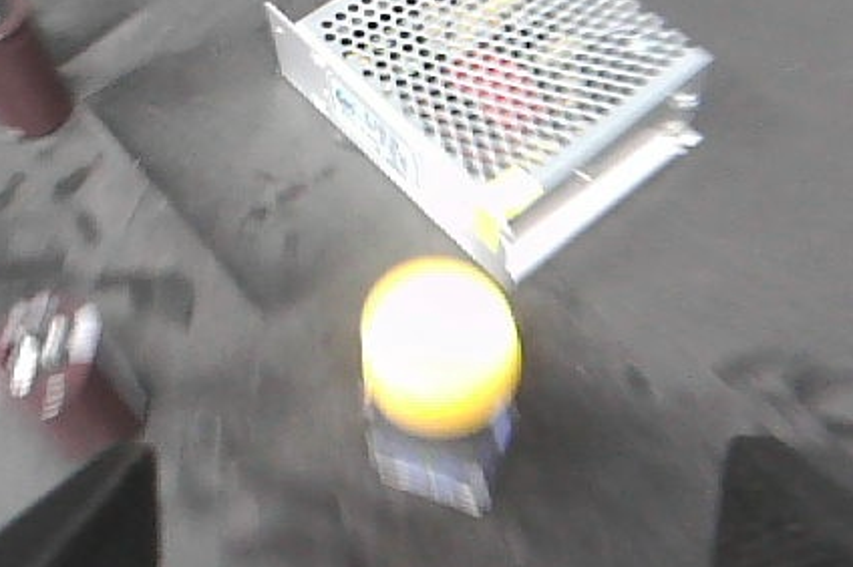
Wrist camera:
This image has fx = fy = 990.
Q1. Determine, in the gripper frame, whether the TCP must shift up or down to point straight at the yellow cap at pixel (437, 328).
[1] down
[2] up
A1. [1]

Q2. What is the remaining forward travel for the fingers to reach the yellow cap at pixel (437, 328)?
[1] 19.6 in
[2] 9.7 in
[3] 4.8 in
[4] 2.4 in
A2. [3]

